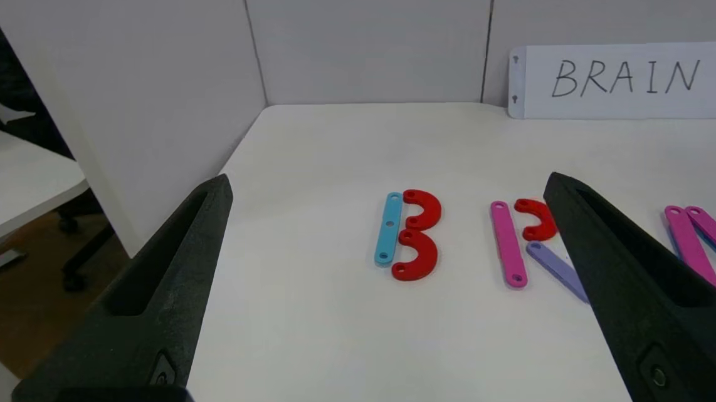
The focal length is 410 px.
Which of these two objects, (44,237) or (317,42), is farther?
(44,237)

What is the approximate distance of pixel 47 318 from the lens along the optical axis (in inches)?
55.81

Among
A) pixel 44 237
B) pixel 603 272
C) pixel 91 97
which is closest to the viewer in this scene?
pixel 603 272

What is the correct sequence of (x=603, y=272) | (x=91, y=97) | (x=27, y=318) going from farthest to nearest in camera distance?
(x=27, y=318)
(x=91, y=97)
(x=603, y=272)

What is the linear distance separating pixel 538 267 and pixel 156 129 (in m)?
0.46

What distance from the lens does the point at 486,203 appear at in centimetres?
47.8

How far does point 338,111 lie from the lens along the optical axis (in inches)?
28.30

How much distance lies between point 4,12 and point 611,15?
0.72 meters

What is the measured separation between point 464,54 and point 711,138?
0.36 metres

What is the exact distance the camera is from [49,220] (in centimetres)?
185.5

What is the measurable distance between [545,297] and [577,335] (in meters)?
0.04

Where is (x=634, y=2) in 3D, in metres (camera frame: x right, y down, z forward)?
(0.404, -0.290, 0.580)

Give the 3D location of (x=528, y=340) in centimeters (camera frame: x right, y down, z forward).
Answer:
(14.3, 11.8, 33.7)

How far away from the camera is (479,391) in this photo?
0.31 metres

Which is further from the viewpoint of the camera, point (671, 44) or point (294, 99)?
point (294, 99)

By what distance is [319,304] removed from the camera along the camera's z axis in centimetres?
39.0

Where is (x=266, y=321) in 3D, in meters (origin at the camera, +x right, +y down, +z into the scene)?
(-0.086, 0.113, 0.380)

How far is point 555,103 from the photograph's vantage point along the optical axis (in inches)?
24.91

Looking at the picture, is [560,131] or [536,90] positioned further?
[536,90]

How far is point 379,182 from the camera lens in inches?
21.04

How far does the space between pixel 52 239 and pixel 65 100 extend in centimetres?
176.3

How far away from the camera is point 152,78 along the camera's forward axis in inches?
18.57

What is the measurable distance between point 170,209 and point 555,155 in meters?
0.51
